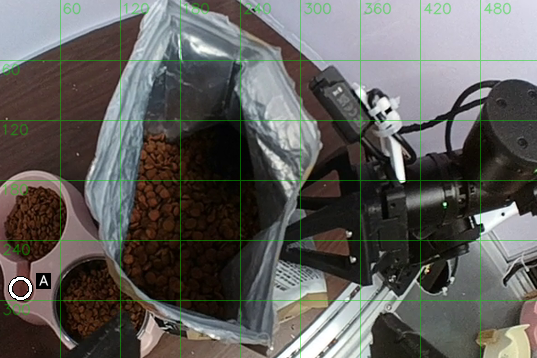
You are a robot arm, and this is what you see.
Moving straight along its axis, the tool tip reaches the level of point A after 13.8cm.
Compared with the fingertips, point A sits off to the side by 28.9cm to the left.
